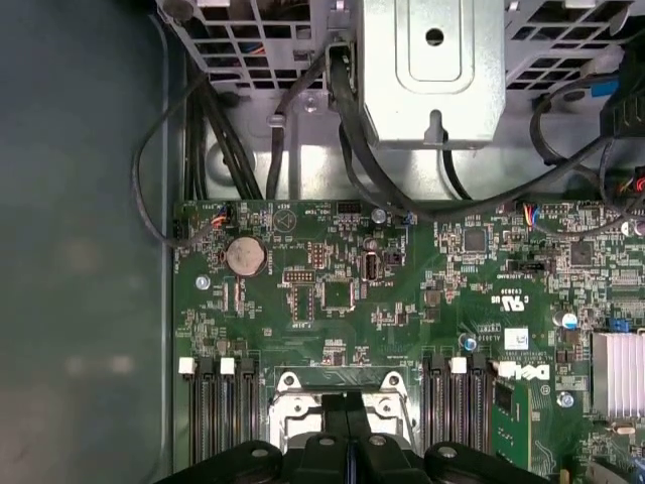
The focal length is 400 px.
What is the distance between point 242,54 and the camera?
183mm

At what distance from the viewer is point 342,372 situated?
0.702 ft

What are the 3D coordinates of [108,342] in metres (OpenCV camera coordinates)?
(-0.083, 0.037, 0.155)

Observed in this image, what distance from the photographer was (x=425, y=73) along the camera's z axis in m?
0.135

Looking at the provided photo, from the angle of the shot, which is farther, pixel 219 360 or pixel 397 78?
pixel 219 360

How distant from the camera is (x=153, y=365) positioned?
196 millimetres

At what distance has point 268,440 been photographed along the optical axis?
0.211m

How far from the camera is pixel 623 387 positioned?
0.669 ft

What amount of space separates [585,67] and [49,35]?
0.742 ft

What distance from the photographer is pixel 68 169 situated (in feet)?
0.428

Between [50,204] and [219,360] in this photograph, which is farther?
[219,360]

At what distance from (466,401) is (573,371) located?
62mm

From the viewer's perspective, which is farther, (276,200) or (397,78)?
(276,200)

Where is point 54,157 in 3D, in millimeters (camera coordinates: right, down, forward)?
(-84, -28, 124)

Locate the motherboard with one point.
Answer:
[333,293]

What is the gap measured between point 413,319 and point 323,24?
0.148 m

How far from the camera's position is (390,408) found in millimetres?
207

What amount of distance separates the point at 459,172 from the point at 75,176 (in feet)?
0.619
